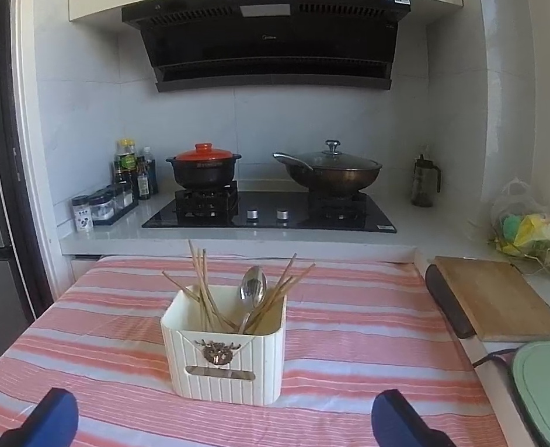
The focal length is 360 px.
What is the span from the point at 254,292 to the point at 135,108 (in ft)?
3.897

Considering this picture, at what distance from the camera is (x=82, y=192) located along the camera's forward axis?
3.578ft

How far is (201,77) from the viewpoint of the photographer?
1255 millimetres

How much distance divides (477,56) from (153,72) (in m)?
1.195

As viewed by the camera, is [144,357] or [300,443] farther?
[144,357]

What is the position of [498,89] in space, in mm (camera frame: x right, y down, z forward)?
(645, -407, 835)

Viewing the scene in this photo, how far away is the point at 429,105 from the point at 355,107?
308mm

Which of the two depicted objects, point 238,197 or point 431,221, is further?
point 238,197

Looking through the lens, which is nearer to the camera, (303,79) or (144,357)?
(144,357)

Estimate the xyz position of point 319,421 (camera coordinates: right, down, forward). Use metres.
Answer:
(0.068, 0.262, 0.430)

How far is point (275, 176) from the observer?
1456 mm

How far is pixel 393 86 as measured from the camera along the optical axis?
1.315 m

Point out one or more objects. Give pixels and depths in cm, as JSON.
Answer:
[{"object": "utensil box", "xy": [227, 356], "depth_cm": 42.8}]

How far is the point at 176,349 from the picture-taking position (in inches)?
17.11

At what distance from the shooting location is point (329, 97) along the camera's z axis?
1.349 metres

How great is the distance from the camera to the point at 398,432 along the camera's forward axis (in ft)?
0.319

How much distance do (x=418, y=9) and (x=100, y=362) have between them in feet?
4.428

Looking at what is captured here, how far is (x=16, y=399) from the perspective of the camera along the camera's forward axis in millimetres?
406
